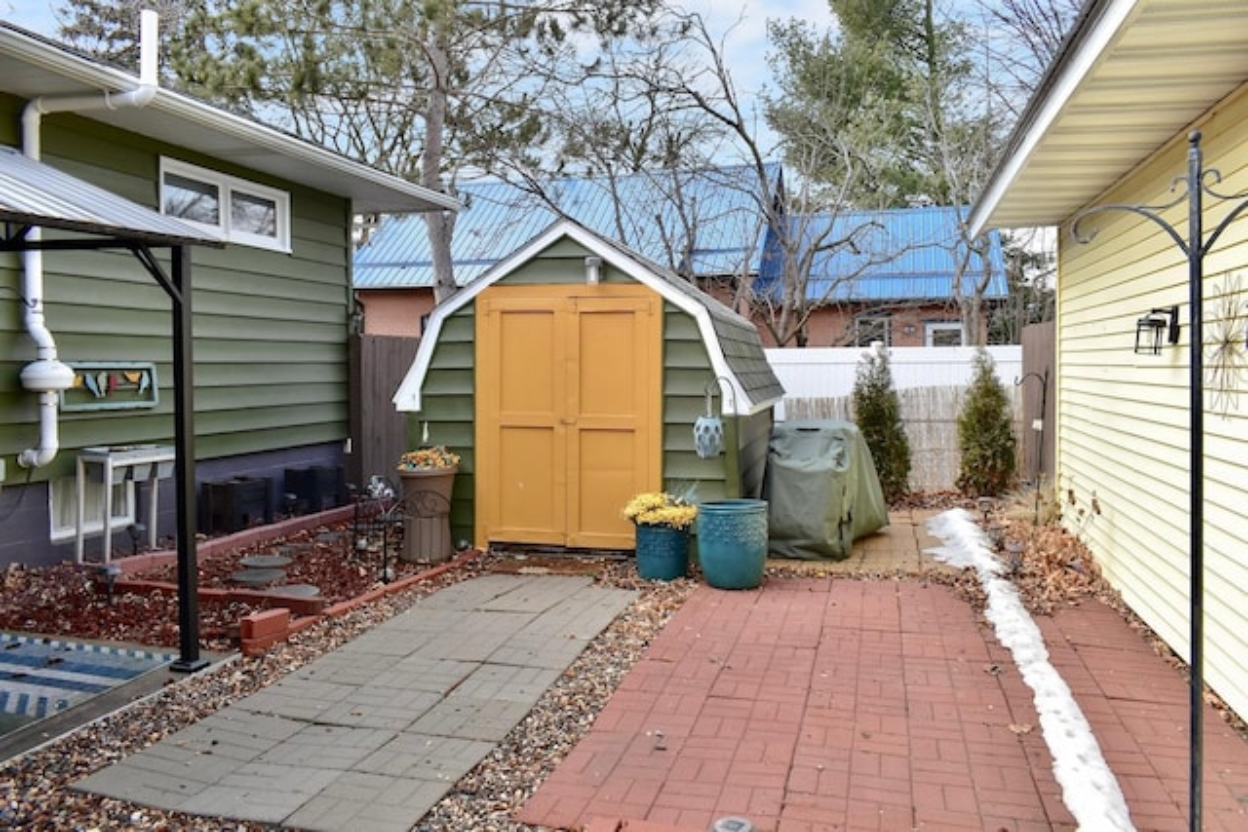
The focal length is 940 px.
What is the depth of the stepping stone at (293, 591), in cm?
575.2
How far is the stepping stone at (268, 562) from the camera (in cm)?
644.1
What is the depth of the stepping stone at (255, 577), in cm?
614.6
